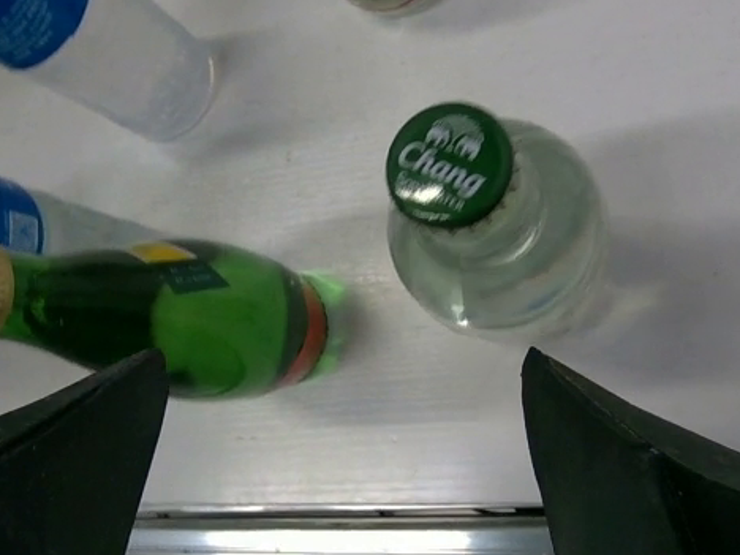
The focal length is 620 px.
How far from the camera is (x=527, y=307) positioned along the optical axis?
0.165 m

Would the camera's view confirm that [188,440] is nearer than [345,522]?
No

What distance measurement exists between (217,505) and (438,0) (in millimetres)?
282

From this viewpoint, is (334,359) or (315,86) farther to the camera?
(315,86)

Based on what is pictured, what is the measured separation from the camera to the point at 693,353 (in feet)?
0.834

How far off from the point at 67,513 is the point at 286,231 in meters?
0.235

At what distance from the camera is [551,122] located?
0.943ft

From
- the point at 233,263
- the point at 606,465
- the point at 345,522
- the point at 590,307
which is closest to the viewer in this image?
the point at 606,465

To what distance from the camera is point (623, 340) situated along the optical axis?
0.866ft

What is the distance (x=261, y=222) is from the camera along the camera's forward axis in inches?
13.12

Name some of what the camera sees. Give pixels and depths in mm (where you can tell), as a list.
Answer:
- green glass bottle (195, 321)
- table (668, 60): 274 mm

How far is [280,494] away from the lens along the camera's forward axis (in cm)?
30.8

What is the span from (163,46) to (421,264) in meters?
0.224

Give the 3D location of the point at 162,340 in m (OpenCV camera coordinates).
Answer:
(-0.068, 0.021, 0.202)

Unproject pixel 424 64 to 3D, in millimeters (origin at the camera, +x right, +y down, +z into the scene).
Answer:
(27, -107, 313)

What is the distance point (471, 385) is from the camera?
28.4 centimetres

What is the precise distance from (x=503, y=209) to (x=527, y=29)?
206 millimetres

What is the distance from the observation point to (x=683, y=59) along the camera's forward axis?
271mm
